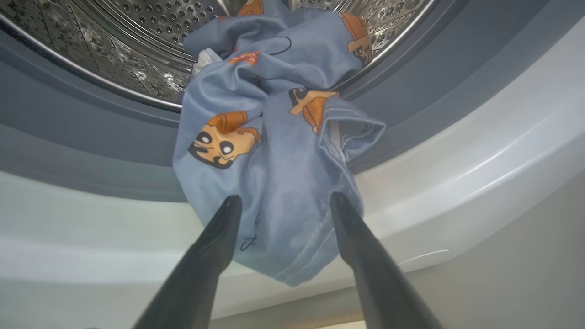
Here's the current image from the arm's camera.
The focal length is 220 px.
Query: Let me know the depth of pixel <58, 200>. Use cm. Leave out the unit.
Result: 12.4
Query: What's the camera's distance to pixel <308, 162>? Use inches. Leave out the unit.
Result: 4.3
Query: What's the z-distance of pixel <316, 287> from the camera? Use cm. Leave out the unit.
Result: 29.5
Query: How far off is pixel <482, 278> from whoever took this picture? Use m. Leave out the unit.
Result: 0.376
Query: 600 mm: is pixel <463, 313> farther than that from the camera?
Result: Nope.
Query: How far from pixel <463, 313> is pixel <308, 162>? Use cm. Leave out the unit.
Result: 43.4
